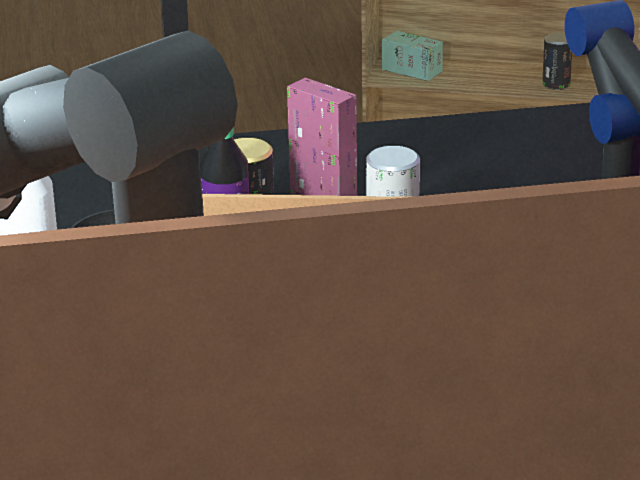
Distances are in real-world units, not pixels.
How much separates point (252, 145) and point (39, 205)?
1.519 feet

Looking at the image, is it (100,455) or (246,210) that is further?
(246,210)

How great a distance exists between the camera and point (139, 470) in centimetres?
164.5

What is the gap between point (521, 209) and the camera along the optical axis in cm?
157.7

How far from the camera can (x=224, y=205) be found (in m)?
2.38

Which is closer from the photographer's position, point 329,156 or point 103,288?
point 103,288

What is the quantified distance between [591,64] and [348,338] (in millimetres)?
957

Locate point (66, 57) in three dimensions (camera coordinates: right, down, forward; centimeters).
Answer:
(-73.9, -53.2, 527.7)

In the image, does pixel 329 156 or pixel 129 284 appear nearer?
pixel 129 284

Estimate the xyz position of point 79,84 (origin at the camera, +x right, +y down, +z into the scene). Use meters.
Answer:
(-0.214, -0.138, 1.611)

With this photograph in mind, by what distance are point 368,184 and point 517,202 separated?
3.071 ft

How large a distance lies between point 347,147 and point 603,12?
396 millimetres

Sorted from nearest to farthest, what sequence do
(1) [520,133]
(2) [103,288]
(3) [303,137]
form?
1. (2) [103,288]
2. (3) [303,137]
3. (1) [520,133]

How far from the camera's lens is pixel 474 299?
161.4 cm

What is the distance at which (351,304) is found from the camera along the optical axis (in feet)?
5.24

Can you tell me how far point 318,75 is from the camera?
201.97 inches

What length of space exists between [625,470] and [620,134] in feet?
2.53

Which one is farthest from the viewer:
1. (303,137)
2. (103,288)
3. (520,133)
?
(520,133)

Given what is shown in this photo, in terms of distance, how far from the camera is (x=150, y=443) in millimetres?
1632

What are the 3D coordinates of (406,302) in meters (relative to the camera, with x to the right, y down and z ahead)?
(0.077, 0.055, 1.604)

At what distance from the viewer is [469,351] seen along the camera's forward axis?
1.64 meters

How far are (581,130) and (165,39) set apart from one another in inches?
50.65

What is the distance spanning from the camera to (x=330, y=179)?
254.5 cm
